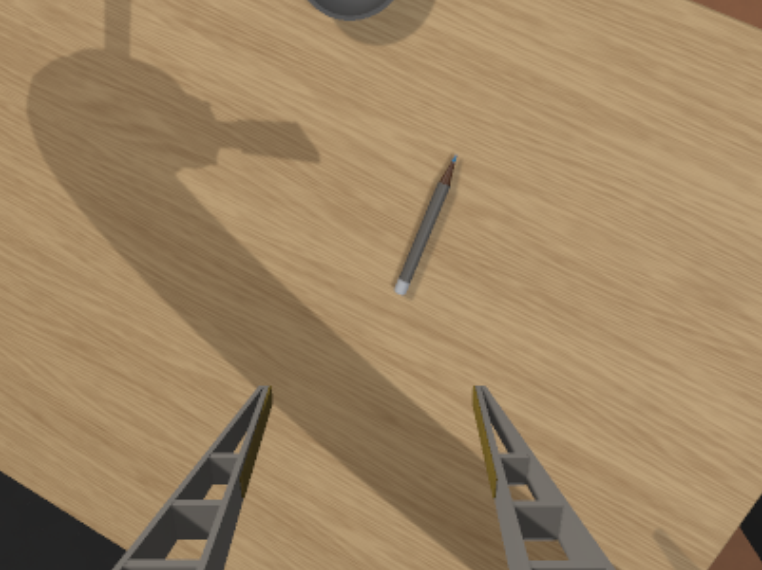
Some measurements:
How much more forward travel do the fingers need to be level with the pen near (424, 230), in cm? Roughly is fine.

20 centimeters

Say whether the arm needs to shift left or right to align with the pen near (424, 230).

right

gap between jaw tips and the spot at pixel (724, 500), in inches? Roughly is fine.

13 inches

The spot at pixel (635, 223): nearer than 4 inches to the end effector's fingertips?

no

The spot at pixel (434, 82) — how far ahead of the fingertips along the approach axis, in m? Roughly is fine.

0.23 meters

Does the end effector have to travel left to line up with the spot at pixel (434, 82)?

no

